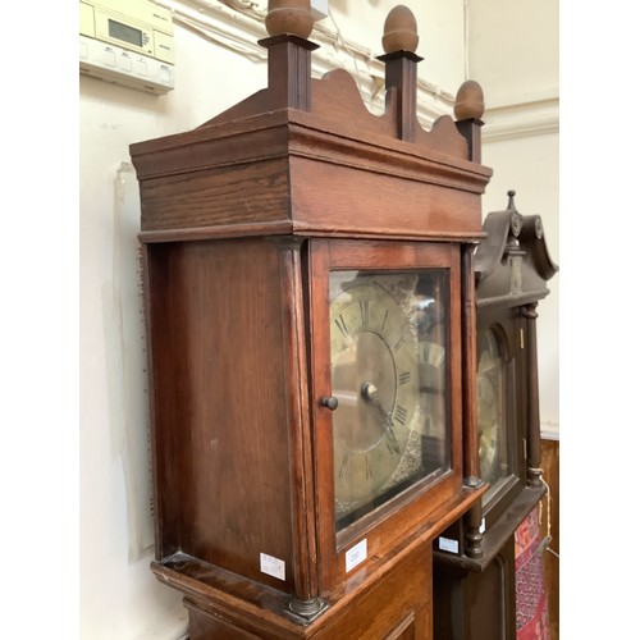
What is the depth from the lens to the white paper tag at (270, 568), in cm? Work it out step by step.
Edges: (260, 552), (284, 581)
Physical span across the line of sight ≈ 5.3 cm
Span in pixels = √((284 - 260)² + (581 - 552)²) = 38 px
Focal length ≈ 590 px
Distance from the camera = focal length × physical span / span in pixels = 590 × 5.3 / 38 = 82.3 cm
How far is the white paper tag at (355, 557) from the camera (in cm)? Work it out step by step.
Edges: (366, 538), (346, 572)
Physical span across the line of sight ≈ 5.9 cm
Span in pixels = √((366 - 346)² + (572 - 538)²) = 39 px
Distance from the camera = focal length × physical span / span in pixels = 590 × 5.9 / 39 = 89.3 cm
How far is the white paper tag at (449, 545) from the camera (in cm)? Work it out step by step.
Edges: (438, 542), (459, 547)
Physical span across the line of sight ≈ 4.8 cm
Span in pixels = √((459 - 438)² + (547 - 542)²) = 22 px
Distance from the camera = focal length × physical span / span in pixels = 590 × 4.8 / 22 = 128.7 cm
